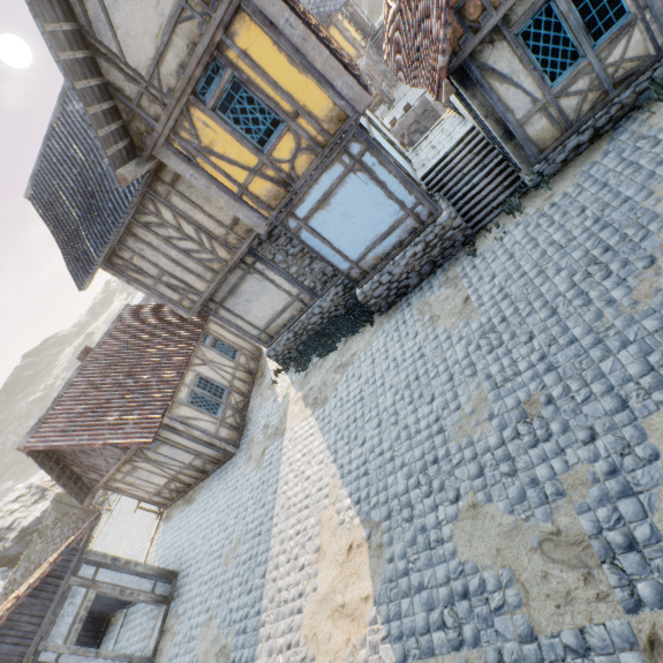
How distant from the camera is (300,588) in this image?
25.0 feet

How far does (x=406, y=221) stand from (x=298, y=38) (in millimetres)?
4410

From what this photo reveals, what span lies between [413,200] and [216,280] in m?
6.36

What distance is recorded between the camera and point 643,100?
7033mm

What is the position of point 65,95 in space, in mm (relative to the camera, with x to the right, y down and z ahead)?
(-7273, -6465, 10129)

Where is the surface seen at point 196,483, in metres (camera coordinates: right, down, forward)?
(-5.42, 6.13, 15.09)

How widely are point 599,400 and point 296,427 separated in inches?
318

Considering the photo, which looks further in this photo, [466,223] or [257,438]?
[257,438]

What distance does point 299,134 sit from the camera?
8051mm

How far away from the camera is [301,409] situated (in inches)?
458

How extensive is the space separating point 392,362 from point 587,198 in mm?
5254

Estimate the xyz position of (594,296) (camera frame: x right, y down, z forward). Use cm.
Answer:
(423, -56, 583)

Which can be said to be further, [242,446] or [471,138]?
[242,446]

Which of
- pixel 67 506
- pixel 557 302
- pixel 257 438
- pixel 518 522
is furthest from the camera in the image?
pixel 67 506

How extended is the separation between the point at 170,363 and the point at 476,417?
1200 centimetres

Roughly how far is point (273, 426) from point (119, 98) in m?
9.71

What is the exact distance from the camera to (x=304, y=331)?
13306 mm

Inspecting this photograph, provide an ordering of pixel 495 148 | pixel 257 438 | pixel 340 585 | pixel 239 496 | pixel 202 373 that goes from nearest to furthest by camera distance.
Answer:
1. pixel 340 585
2. pixel 495 148
3. pixel 239 496
4. pixel 257 438
5. pixel 202 373

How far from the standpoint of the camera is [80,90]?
6756 mm

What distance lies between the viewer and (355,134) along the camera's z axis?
7917 mm

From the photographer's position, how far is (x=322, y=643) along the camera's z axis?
651cm

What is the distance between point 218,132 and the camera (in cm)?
806

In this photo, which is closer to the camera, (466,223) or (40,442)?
(466,223)
